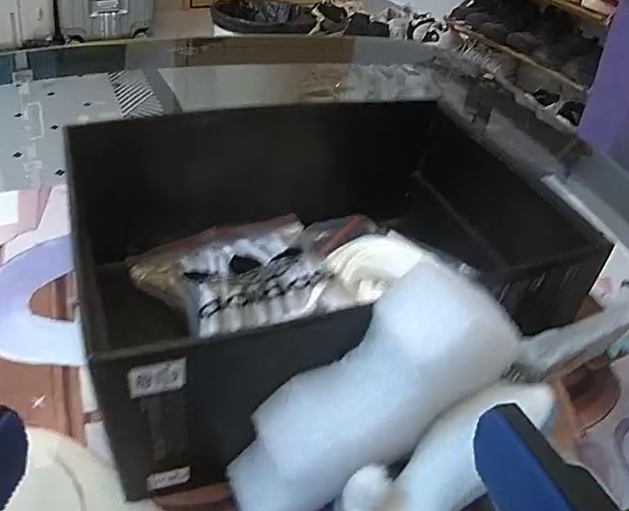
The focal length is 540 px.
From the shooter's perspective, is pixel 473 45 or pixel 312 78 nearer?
pixel 312 78

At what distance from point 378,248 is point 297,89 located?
0.954 feet

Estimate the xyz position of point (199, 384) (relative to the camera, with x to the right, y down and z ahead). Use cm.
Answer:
(-2.7, 3.1, 12.2)

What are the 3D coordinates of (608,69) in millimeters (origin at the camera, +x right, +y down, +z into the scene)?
(805, -491, 1228)

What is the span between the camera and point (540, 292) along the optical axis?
0.548 ft

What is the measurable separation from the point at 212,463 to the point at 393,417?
59 mm

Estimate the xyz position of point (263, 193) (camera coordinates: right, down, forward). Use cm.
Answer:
(-2.3, -2.8, 23.9)

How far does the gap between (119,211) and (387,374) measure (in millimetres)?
138

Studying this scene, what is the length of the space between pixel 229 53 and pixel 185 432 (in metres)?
0.454

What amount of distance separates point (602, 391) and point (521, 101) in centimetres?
39.1

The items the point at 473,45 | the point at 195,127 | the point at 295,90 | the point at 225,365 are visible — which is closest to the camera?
the point at 225,365

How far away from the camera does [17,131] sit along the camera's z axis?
33.1 cm

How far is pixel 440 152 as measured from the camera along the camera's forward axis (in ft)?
0.837

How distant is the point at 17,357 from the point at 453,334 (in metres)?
0.164

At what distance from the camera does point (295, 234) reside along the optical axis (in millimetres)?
225

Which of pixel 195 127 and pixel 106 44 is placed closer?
pixel 195 127

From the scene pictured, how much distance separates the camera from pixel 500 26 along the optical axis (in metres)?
1.564

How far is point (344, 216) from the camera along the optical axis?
27.0 centimetres

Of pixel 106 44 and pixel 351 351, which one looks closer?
pixel 351 351

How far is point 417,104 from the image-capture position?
9.68 inches

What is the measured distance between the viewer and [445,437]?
127mm

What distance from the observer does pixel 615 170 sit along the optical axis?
1.408 ft

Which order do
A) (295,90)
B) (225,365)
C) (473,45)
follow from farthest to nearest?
(473,45) > (295,90) > (225,365)
